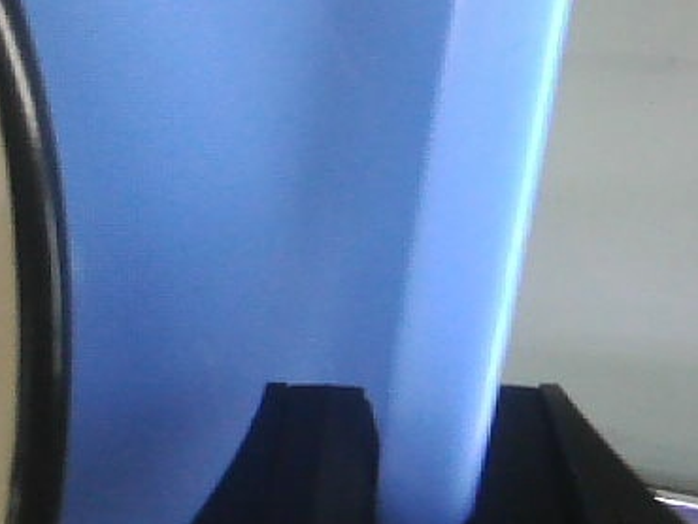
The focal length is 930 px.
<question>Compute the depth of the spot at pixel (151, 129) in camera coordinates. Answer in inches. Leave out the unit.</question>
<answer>6.8</answer>
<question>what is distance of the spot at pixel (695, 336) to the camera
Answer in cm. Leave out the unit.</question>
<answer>100.8</answer>
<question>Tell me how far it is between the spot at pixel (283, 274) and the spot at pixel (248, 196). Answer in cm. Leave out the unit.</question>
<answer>1.5</answer>
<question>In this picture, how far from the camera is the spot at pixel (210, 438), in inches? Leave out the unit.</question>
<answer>6.8</answer>
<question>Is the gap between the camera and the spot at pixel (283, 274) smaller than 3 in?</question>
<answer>no</answer>
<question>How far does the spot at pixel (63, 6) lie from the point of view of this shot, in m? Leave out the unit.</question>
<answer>0.176</answer>
